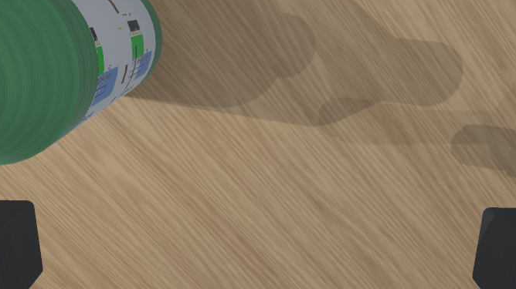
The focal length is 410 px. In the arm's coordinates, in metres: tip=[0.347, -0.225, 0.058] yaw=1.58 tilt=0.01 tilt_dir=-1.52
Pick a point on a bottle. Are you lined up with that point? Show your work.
Bottle: at (28, 54)
Going straight down, the gripper lands at: (261, 97)
Offset right in the image ≈ -0.066 m
Offset up in the image ≈ 0.041 m
Image right, in the arm's axes = (cos(yaw), sin(yaw)) = (cos(1.58), sin(1.58)) = (-0.009, 1.000)
Image up, in the arm's axes = (-sin(yaw), cos(yaw)) = (-1.000, -0.009)
Move = offset right * image right + offset up * image up = -0.066 * (-0.009, 1.000) + 0.041 * (-1.000, -0.009) = (-0.040, -0.066) m
New position = tip + move = (0.347, -0.225) + (-0.040, -0.066) = (0.307, -0.291) m
Length of the move = sqrt((-0.040)^2 + (-0.066)^2) = 0.077 m
Lined up (within 0.02 m)? 0.077 >= 0.02, so no
